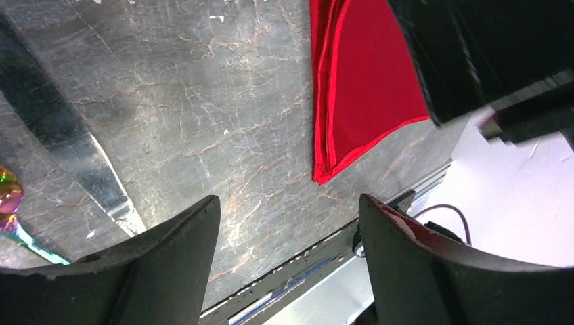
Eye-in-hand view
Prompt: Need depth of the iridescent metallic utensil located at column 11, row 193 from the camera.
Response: About 5.0in

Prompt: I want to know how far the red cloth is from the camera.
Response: About 11.8in

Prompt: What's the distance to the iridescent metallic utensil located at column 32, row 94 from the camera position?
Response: About 5.0in

